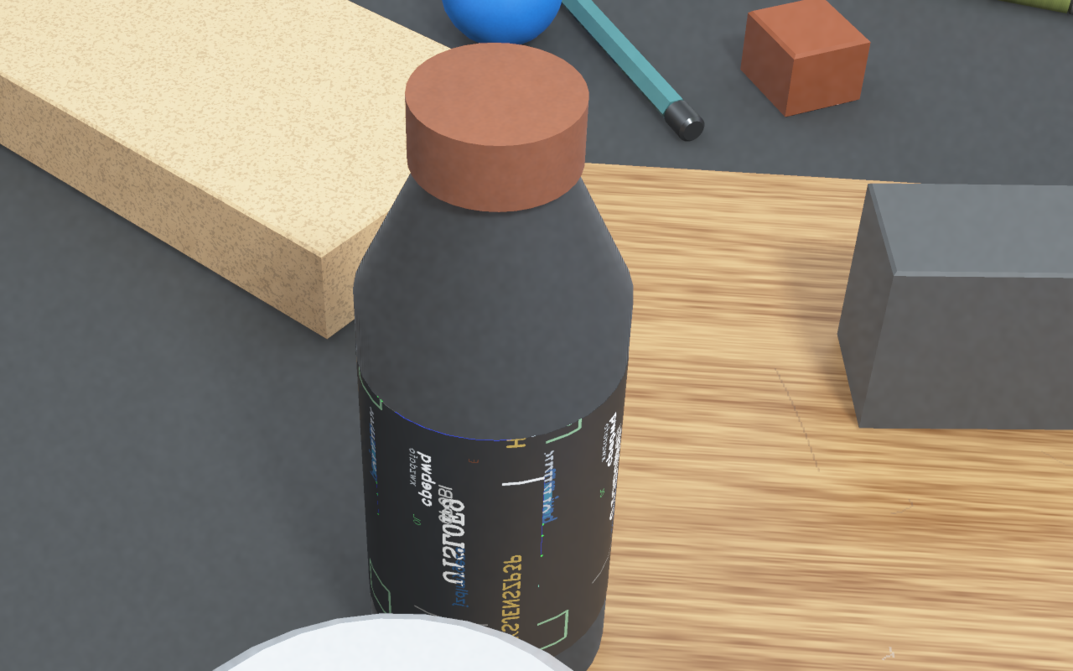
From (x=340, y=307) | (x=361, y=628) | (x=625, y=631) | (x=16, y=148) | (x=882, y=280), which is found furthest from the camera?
(x=16, y=148)

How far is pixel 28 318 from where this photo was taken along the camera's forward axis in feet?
1.416

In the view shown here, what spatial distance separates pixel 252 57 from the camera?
471mm

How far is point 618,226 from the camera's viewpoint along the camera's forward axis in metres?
0.465

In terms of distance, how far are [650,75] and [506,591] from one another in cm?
23.9

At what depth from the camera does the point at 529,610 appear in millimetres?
321

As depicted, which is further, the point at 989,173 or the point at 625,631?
the point at 989,173

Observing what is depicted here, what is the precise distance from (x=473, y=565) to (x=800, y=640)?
88 millimetres

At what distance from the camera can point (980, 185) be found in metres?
0.399

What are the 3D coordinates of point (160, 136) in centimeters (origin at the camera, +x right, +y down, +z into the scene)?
(-10.0, -5.3, 44.1)

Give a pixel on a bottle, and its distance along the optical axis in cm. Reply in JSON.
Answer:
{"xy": [494, 358], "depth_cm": 27.7}

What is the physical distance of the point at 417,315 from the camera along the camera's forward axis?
0.914 feet

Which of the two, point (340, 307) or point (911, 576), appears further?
point (340, 307)

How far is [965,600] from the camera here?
36.8 cm

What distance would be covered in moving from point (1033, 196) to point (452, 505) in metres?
0.178

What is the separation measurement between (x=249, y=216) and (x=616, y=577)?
0.133 m

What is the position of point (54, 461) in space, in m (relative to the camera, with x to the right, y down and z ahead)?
(-0.115, 0.030, 0.394)

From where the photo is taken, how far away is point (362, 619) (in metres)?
0.211
